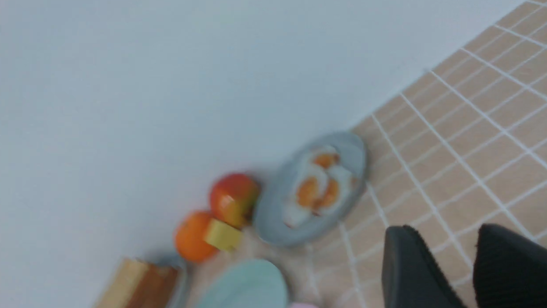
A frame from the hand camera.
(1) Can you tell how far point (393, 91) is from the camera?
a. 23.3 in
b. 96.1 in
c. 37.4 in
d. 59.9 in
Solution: a
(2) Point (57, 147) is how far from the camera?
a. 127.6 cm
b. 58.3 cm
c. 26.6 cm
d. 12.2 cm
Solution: b
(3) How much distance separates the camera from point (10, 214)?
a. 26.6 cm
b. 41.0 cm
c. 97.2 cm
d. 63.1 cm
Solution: d
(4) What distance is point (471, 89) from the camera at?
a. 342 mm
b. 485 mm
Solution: b
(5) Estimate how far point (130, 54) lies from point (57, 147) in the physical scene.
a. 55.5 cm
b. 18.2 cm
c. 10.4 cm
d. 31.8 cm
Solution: b
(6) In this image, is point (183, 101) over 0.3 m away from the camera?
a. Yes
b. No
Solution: a
